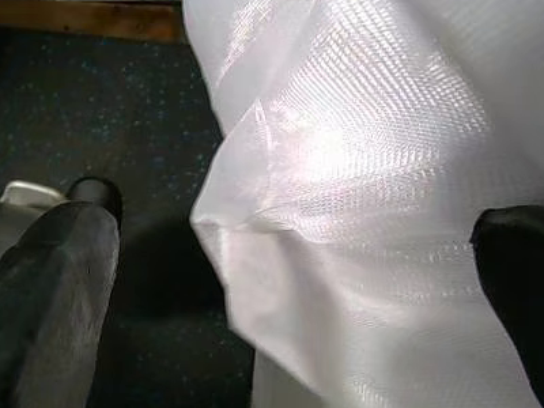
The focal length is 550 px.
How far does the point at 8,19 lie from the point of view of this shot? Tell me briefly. The range from the camera to the point at 8,19 is 665 millimetres.
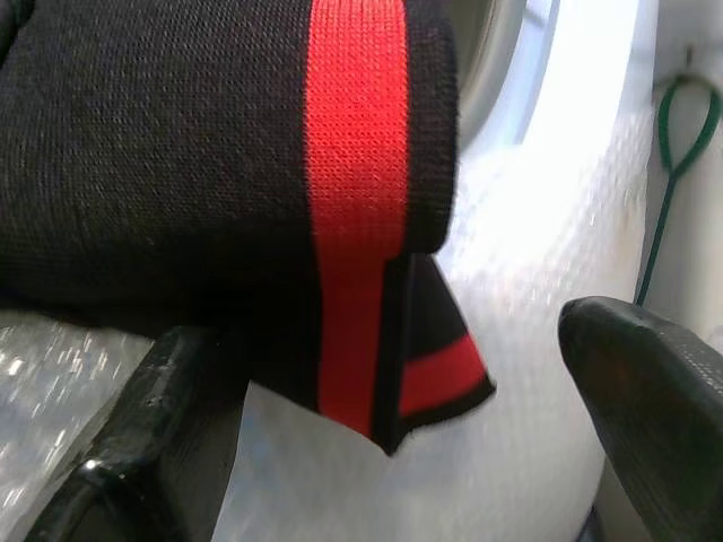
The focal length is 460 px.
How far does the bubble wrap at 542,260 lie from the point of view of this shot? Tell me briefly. The range from the camera to the bubble wrap at 542,260 is 206 millimetres.
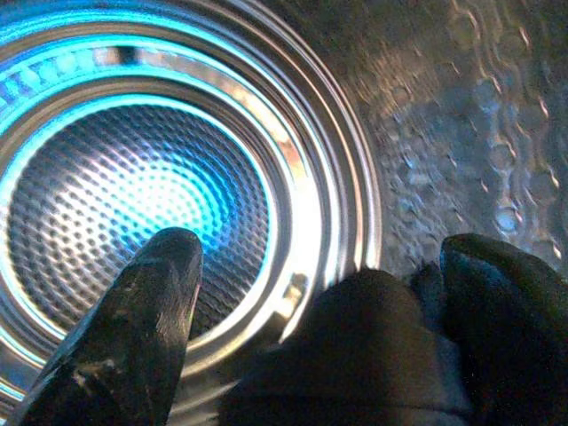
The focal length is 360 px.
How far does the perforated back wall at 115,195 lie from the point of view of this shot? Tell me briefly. The range from the camera to the perforated back wall at 115,195 is 418 millimetres.
